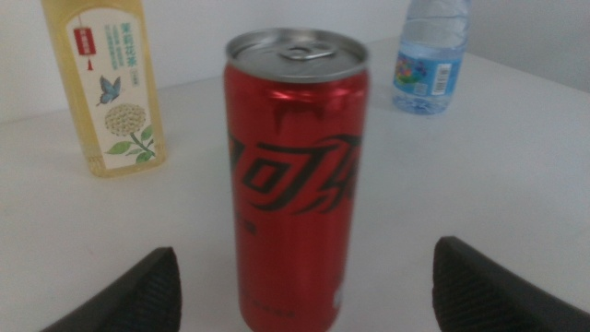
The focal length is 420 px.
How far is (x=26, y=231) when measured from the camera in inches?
11.28

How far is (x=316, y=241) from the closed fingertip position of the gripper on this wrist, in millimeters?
61

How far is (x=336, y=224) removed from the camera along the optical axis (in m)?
0.186

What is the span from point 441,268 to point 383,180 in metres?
0.242

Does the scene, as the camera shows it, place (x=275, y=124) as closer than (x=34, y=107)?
Yes

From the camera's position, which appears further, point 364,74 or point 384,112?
point 384,112

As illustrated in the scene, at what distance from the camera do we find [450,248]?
107 millimetres

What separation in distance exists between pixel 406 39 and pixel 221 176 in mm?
236

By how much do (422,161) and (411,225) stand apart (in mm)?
94

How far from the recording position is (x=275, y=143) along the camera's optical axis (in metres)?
0.152

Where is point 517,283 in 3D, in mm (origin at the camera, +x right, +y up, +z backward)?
(47, -25, -90)

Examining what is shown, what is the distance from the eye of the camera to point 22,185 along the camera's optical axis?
33.3cm

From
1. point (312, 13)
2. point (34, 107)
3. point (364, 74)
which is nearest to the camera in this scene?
point (364, 74)

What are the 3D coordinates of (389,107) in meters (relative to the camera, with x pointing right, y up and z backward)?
(0.107, 0.066, -0.478)

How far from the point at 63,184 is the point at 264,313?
22.4cm

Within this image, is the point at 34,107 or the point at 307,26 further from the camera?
the point at 307,26

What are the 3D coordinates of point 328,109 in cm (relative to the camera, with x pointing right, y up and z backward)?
(1.2, 2.1, -15.3)

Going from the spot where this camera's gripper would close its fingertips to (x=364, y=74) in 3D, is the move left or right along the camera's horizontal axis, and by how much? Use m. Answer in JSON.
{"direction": "right", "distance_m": 0.025}

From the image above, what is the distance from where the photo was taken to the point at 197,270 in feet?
0.858

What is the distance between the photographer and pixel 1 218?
0.298m

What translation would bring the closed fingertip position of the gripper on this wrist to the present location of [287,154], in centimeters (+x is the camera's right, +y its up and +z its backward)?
(-0.7, 3.5, -3.4)

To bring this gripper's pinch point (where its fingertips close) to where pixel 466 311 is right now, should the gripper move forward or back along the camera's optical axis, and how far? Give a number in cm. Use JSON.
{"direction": "back", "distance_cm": 2.1}

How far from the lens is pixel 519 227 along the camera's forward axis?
30.3 centimetres

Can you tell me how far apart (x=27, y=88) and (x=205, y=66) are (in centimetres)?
18.9

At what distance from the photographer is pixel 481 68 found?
598 mm

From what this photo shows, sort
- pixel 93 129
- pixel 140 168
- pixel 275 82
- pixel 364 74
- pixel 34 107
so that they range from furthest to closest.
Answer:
pixel 34 107 > pixel 140 168 > pixel 93 129 > pixel 364 74 > pixel 275 82

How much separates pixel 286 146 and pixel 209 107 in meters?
0.341
